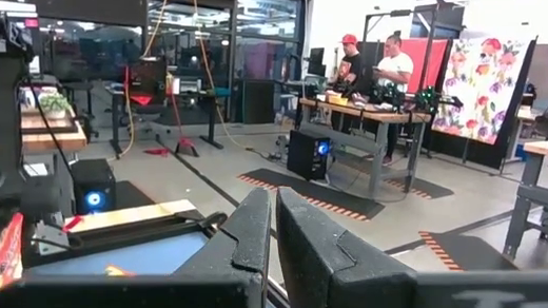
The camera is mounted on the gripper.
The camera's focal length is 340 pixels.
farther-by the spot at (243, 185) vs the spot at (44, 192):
312.1 centimeters
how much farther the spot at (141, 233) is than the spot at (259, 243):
65.9 centimeters
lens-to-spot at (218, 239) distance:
7.0 centimeters
